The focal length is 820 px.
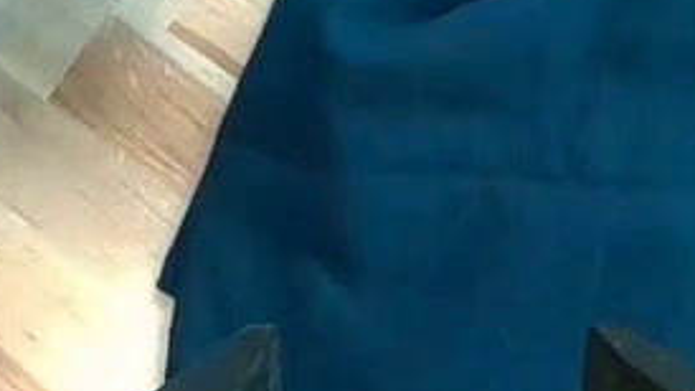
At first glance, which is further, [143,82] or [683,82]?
[143,82]

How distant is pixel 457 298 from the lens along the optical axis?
0.839 ft

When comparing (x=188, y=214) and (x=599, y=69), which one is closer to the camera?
(x=599, y=69)

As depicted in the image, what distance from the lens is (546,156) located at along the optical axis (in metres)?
0.254

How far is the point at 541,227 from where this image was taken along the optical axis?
25.4 cm

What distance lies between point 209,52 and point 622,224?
14.8cm

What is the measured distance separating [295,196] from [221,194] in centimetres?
2.6

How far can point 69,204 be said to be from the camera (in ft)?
0.934

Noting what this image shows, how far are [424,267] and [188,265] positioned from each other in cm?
7.7

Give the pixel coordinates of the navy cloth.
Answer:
(602, 194)

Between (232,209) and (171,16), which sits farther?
(171,16)

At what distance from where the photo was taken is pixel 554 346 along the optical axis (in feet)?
0.829

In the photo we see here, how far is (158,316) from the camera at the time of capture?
275 millimetres

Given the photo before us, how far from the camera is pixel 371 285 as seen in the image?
0.258 m

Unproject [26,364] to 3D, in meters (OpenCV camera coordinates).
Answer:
(-0.108, 0.057, 0.278)

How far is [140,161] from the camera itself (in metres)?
0.284

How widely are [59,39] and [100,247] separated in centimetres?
7.6

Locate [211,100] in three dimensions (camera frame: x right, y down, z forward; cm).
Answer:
(-4.6, -3.2, 28.4)
